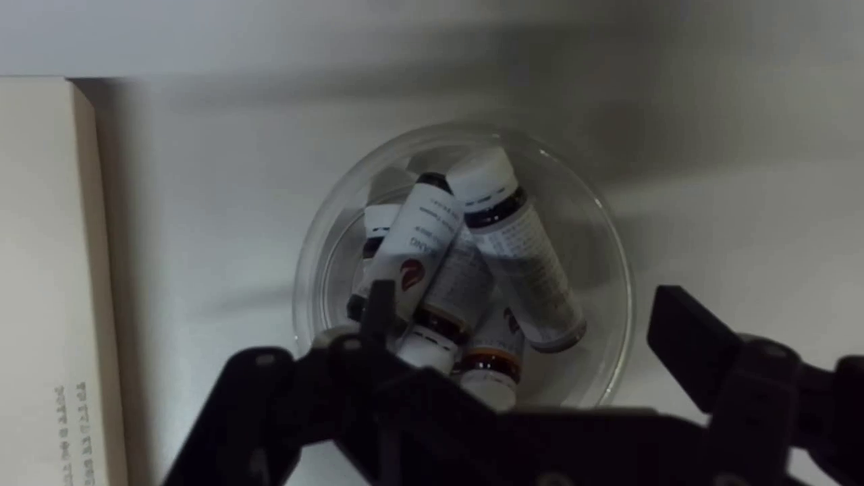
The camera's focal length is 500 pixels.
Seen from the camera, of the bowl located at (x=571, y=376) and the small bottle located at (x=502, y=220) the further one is the bowl.
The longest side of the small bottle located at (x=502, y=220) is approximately 79 mm.
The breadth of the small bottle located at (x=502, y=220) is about 24 mm.
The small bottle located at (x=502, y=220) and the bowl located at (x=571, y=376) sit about 103 mm from each other.
